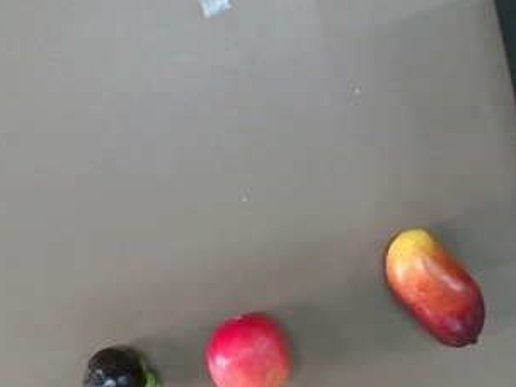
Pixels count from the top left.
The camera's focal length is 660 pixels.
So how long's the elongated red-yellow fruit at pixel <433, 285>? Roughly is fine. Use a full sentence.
The object referred to as the elongated red-yellow fruit at pixel <433, 285> is roughly 11 cm long.

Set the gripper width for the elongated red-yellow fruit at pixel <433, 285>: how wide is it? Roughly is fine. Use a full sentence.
A gripper closing on the elongated red-yellow fruit at pixel <433, 285> needs an opening of about 6 cm.

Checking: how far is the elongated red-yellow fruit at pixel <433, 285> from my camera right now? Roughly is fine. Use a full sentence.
The elongated red-yellow fruit at pixel <433, 285> lies at roughly 59 cm from the camera.

